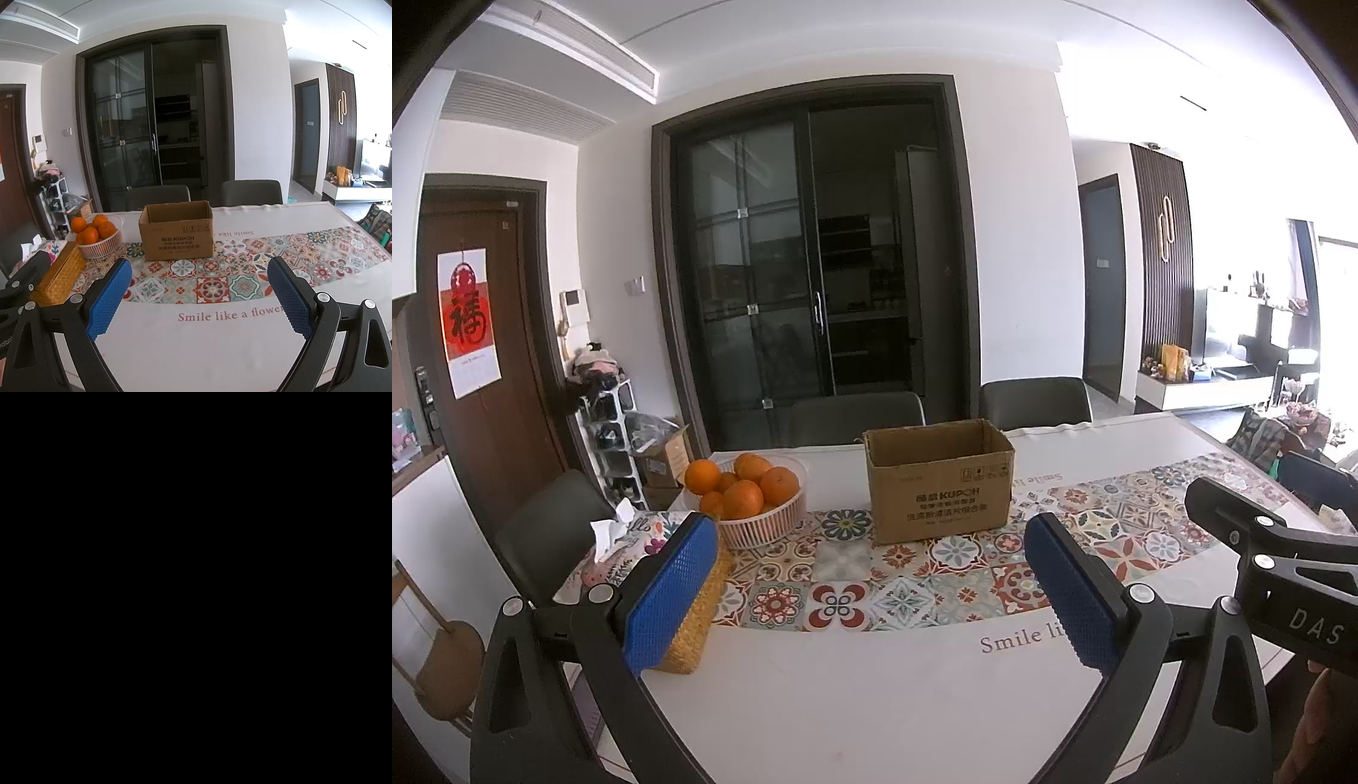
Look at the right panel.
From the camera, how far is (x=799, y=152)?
4.894ft

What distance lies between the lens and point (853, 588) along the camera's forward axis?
512 mm

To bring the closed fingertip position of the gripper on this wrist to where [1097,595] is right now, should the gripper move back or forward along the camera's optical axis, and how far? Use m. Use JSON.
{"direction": "back", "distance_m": 0.062}

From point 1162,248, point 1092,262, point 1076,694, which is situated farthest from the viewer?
point 1092,262

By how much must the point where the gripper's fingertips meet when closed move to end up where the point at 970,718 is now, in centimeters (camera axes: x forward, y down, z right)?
(16.2, 30.4, 11.0)

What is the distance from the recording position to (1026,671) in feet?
1.10

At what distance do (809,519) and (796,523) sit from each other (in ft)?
0.12

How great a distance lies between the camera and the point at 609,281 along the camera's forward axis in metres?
1.60

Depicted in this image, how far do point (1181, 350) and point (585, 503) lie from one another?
3475 mm

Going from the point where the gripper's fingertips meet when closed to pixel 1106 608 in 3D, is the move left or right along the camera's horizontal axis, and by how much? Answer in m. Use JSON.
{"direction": "right", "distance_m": 0.055}

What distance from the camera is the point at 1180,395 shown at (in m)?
2.16

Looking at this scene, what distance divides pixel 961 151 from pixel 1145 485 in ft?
5.20

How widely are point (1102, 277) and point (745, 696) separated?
395.2 cm

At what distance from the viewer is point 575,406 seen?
152.6 cm

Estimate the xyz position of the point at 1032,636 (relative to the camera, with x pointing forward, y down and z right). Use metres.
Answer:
(0.385, 0.295, 0.209)

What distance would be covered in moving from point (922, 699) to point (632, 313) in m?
2.08

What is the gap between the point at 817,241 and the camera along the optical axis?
164.8 centimetres

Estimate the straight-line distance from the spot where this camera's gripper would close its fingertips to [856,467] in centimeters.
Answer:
74.4

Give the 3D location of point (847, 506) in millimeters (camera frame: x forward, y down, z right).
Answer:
(724, 193, -46)

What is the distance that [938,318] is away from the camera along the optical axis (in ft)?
6.28

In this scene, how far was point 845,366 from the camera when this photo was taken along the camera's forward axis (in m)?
2.70

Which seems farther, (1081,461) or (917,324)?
(917,324)

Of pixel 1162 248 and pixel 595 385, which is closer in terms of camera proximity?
pixel 595 385

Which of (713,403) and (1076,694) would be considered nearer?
(1076,694)

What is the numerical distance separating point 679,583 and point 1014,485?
73.9cm

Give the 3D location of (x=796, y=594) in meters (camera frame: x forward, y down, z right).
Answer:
(0.507, 0.279, -0.113)

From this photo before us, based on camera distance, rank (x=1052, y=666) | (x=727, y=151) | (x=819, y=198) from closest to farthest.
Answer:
(x=1052, y=666) → (x=727, y=151) → (x=819, y=198)
